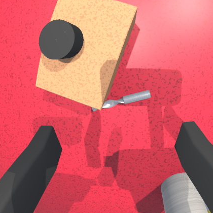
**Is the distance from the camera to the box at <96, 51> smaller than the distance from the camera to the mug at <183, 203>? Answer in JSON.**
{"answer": true}

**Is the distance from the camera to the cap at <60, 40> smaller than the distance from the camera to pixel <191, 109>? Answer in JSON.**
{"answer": true}

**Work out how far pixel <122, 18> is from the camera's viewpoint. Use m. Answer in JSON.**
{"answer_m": 0.103}

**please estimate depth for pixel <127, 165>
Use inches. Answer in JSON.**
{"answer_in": 9.2}

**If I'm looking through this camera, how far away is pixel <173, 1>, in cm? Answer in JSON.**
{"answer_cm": 13.8}

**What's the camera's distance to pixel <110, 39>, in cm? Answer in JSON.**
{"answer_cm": 11.1}

